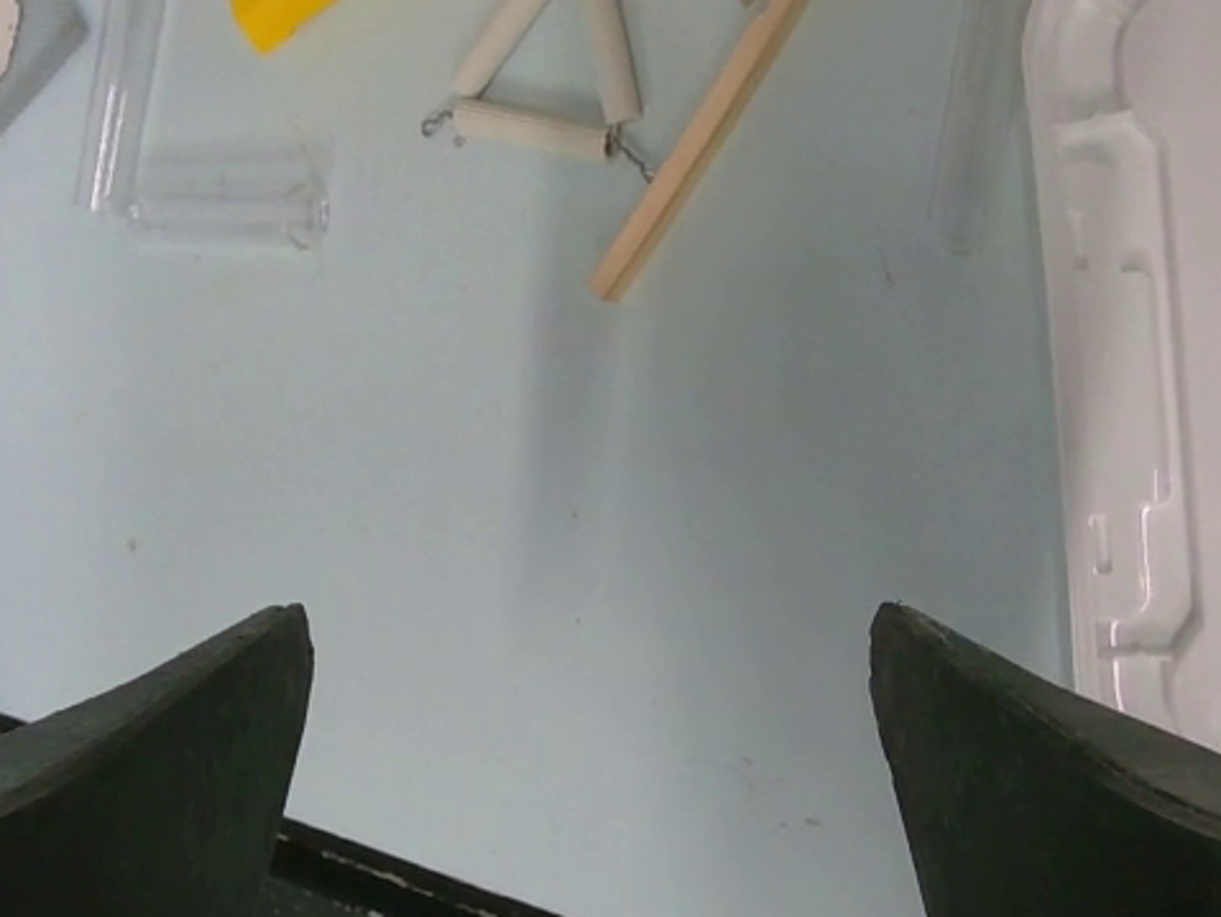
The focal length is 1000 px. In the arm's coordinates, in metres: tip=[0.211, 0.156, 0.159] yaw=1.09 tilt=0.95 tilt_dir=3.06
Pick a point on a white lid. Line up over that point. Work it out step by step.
White lid: at (1214, 37)
Where the gripper would land: (842, 557)
Gap right in the picture ≈ 0.087 m
Gap up in the picture ≈ 0.121 m
Picture right, in the arm's axes = (cos(yaw), sin(yaw)) = (cos(1.09), sin(1.09)) = (0.462, 0.887)
Picture up, in the arm's axes = (-sin(yaw), cos(yaw)) = (-0.887, 0.462)
Move = gap right × picture right + gap up × picture up = 0.087 × (0.462, 0.887) + 0.121 × (-0.887, 0.462) = (-0.067, 0.133) m
Goal = tip + move = (0.211, 0.156) + (-0.067, 0.133) = (0.144, 0.289) m
Distance to move = √((-0.067)² + 0.133²) = 0.149 m
Lined up before the move (within 0.02 m)? 0.149 ≥ 0.02, so no
